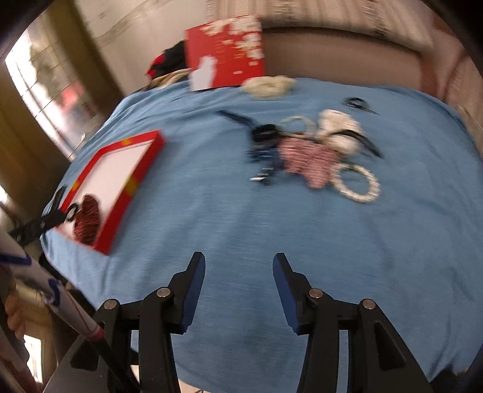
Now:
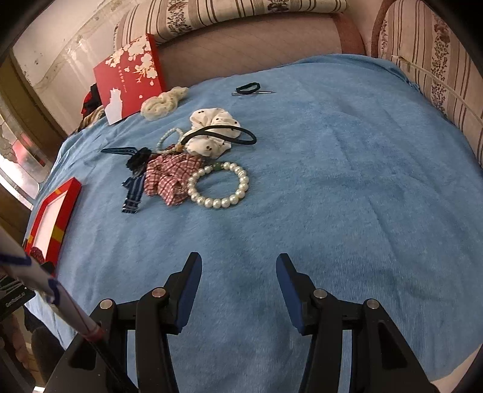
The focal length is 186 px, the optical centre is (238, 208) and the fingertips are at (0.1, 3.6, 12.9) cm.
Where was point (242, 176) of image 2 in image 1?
[373, 181]
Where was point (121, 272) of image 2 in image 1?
[251, 244]
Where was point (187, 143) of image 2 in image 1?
[334, 138]
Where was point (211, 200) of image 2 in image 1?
[351, 193]
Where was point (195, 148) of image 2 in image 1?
[344, 145]
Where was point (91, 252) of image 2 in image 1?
[194, 216]
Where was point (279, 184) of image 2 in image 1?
[396, 196]
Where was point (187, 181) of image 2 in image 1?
[330, 171]
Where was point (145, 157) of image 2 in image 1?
[275, 134]
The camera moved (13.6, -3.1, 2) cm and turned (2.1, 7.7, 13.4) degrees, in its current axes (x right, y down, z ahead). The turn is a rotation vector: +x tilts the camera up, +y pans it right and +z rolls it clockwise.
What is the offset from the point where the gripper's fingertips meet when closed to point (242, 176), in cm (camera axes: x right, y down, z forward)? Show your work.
Match in image 1: (373, 181)
Lens distortion: too large to triangulate
Depth ≈ 20.3 cm
Right of the camera = (x − centre x) × depth / focal length = (242 − 238) × 20.3 / 186 = 0.4 cm
Down from the camera = (y − centre y) × depth / focal length = (176 − 208) × 20.3 / 186 = -3.5 cm
Offset = (right, down, depth) − fingertips = (0.4, -3.5, 20.3) − (0.1, 3.6, 12.9) = (0.3, -7.1, 7.4) cm
If I closed now, would that point be between the fingertips? no
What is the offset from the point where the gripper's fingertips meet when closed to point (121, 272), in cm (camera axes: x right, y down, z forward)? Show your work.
Match in image 1: (251, 244)
Lens distortion: too large to triangulate
Depth ≈ 17.9 cm
Right of the camera ≈ -13.9 cm
Down from the camera ≈ 7.6 cm
Offset = (right, down, depth) − fingertips = (-13.9, 7.6, 17.9) − (0.1, 3.6, 12.9) = (-14.0, 4.0, 5.0) cm
If I closed now, would that point be between the fingertips? no
